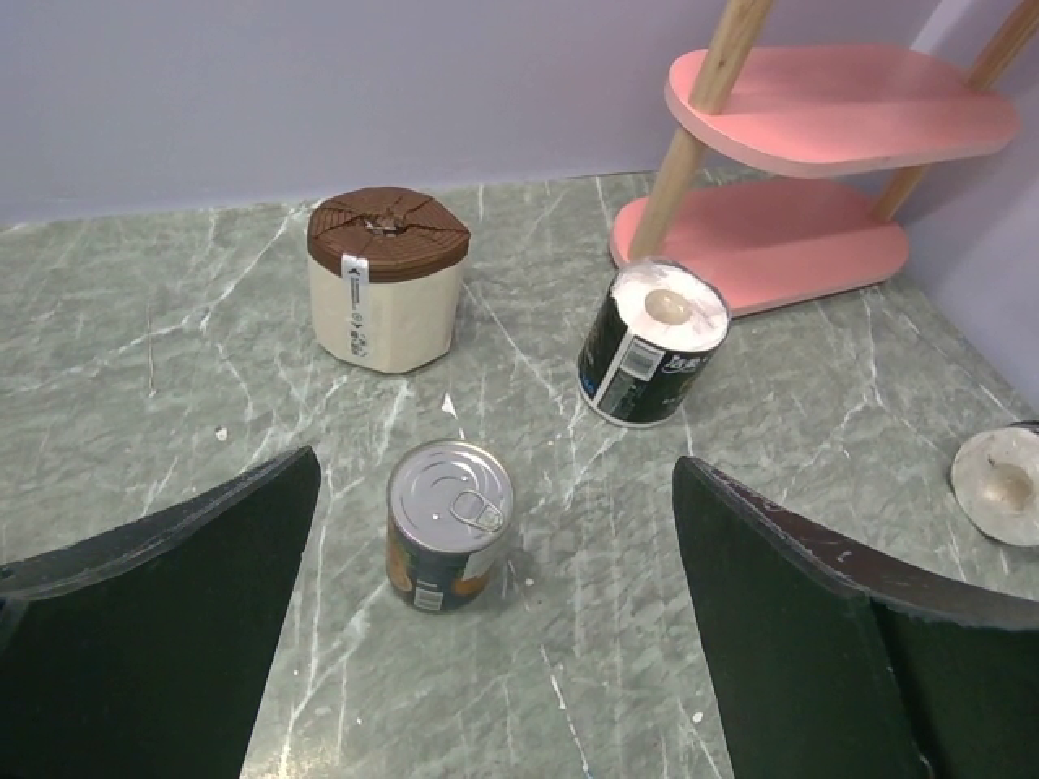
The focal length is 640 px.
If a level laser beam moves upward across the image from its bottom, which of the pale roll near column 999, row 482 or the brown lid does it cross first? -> The pale roll.
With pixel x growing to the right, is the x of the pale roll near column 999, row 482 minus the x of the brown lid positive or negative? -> Positive.
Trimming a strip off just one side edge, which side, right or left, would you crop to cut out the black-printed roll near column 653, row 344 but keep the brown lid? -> Right.
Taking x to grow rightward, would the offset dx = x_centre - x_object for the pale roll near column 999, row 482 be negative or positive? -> Negative.
